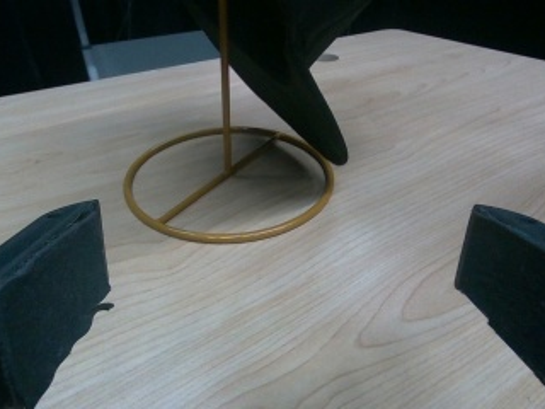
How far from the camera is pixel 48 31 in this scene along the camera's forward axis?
1358mm

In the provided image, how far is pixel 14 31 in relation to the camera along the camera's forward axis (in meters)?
1.277

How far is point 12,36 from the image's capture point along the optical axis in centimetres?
129.2

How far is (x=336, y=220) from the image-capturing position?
9.70 inches

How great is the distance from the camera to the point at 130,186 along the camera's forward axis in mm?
272

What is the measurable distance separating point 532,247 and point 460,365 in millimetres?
113

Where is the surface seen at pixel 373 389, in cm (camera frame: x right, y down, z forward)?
(4.2, 7.7, 15.6)

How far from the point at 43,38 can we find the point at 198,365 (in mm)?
1620

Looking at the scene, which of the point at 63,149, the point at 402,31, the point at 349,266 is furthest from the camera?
the point at 402,31

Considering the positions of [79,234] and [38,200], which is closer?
[79,234]

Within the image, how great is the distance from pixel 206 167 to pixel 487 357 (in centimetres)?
22.0

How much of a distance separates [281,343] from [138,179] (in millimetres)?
177

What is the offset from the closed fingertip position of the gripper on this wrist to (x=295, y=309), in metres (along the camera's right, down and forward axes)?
(0.010, 0.045, 0.074)

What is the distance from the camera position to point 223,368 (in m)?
0.161

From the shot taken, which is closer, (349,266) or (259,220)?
(349,266)

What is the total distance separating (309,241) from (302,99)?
8.5 centimetres

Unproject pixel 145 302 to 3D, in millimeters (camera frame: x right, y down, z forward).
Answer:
(-66, 51, 188)

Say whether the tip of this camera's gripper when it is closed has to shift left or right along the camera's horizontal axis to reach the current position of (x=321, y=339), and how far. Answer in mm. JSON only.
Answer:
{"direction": "right", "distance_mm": 21}

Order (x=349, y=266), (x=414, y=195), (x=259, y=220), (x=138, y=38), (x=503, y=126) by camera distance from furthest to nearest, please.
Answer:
(x=138, y=38) → (x=503, y=126) → (x=414, y=195) → (x=259, y=220) → (x=349, y=266)

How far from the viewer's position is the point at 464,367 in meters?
0.165

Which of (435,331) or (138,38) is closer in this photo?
(435,331)

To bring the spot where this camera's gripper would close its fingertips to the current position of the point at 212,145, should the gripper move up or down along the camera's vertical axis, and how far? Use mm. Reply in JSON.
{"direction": "up", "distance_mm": 61}

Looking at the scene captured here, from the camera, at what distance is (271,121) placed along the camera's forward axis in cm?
37.6

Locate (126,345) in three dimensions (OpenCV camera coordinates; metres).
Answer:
(-0.068, 0.066, 0.168)

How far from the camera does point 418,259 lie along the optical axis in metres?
0.219

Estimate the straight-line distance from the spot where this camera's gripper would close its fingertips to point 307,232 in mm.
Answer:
124

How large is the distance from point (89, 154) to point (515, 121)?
40.7cm
